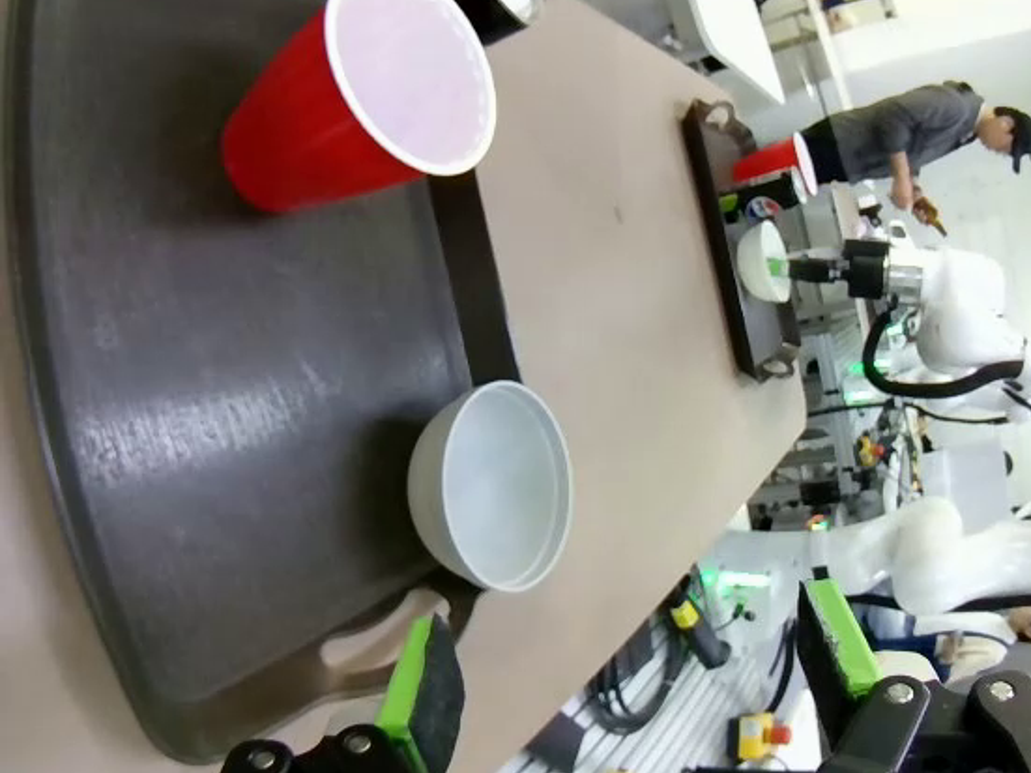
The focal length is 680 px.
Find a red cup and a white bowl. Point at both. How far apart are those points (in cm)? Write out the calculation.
Red cup: at (347, 139), depth ~ 23.5 cm
White bowl: at (489, 472), depth ~ 40.6 cm
Gap across the image ~ 15.4 cm
Depth gap = 40.6 - 23.5 = 17.1 cm
Distance = sqrt(gap across the image**2 + depth gap**2) = sqrt(15.4**2 + 17.1**2) = 23.0 cm
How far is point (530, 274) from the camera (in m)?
0.51
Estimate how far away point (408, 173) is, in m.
0.26
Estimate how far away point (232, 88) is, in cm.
29.4
